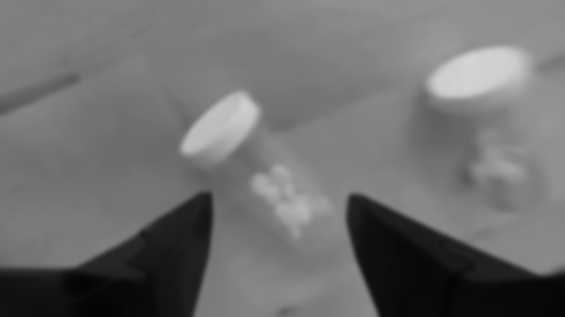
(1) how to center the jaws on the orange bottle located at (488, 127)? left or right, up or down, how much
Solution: About 0.074 m right and 0.026 m up.
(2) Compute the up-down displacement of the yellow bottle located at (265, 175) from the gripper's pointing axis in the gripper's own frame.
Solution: The yellow bottle located at (265, 175) is 0.007 m up.
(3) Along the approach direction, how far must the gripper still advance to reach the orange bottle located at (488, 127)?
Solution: About 0.013 m along the axis.
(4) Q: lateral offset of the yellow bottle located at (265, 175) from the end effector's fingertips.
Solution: Something like 0.007 m left.
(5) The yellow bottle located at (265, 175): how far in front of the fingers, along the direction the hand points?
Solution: About 0.013 m.
